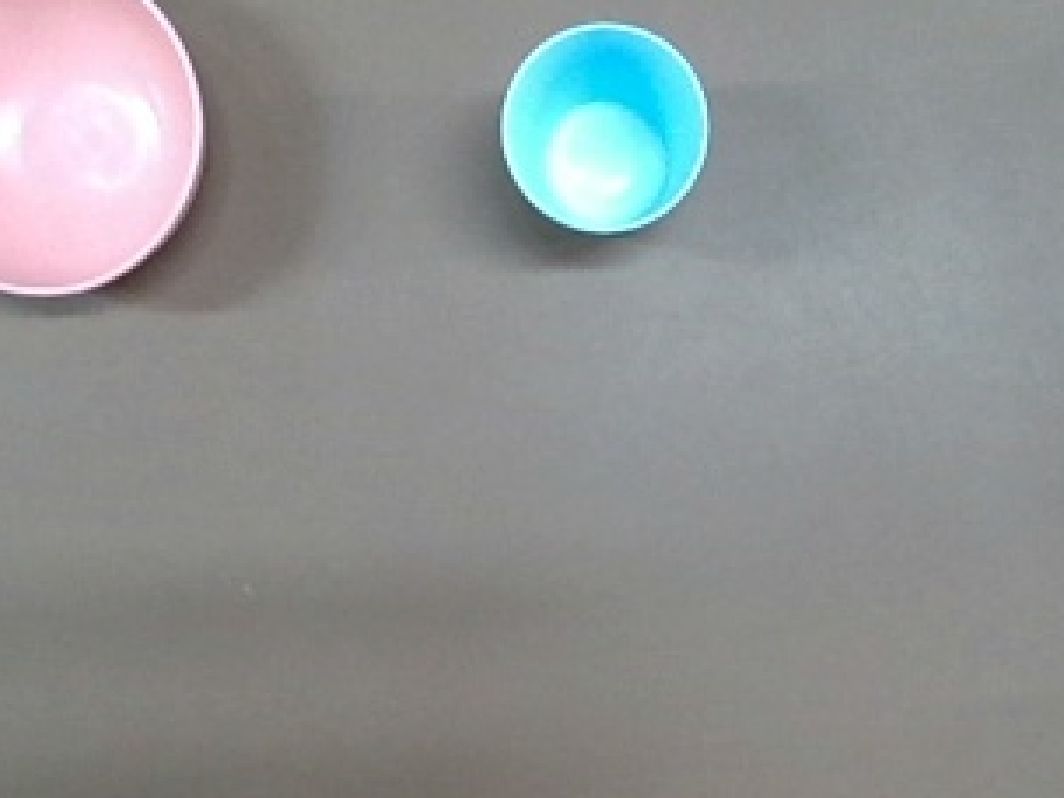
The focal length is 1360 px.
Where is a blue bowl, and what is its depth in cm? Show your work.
Position in the image: (607, 124)
Edge pixels: (603, 22), (603, 232)
Apparent span = 232 − 22 = 210 px
Physical span ≈ 8.3 cm
Distance from the camera = focal length × physical span ÷ apparent span = 1360 × 8.3 ÷ 210 = 53.8 cm
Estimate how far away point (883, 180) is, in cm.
57.6
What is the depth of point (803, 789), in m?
0.611
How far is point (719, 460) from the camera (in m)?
0.592
